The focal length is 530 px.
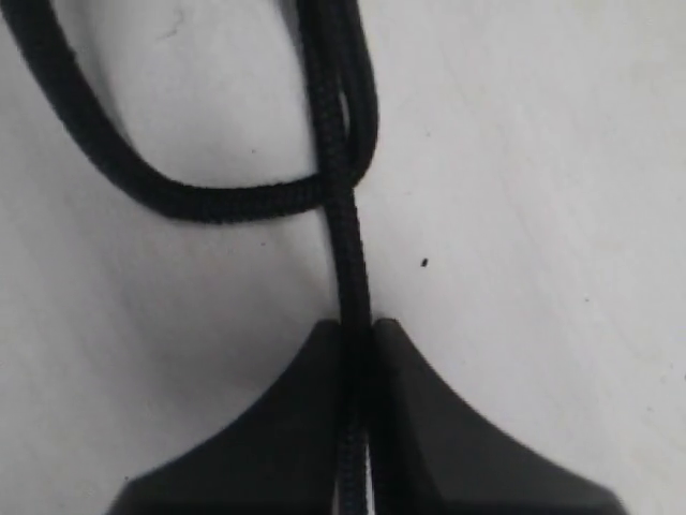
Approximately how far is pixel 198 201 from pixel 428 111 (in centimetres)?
6.1

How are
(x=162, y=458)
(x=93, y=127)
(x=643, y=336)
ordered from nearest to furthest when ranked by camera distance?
(x=93, y=127) → (x=162, y=458) → (x=643, y=336)

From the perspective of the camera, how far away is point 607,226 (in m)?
0.15

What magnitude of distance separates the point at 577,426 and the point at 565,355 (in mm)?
22

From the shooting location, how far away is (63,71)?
0.341 ft

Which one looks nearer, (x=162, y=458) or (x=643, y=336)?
(x=162, y=458)

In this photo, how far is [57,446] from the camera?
4.86 inches

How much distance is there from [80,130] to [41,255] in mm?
31

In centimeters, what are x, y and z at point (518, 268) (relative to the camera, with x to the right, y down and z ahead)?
(4.8, 0.9, 14.5)

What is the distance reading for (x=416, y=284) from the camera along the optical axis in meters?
0.14

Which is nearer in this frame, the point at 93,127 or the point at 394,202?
the point at 93,127

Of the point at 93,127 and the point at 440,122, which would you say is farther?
the point at 440,122

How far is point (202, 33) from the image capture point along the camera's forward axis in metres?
0.12

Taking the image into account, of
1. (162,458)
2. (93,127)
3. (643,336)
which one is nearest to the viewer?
(93,127)

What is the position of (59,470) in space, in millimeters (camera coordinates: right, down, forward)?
(-66, 55, 124)

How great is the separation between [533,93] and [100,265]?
115 mm

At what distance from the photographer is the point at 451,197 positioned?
138mm

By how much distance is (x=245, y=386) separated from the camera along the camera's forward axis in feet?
0.43

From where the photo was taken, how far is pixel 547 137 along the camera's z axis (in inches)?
5.57

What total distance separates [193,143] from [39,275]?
0.147ft

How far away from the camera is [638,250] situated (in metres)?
0.15

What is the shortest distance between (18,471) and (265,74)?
107mm

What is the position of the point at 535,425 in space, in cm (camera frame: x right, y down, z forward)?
(5.6, 5.4, 15.3)
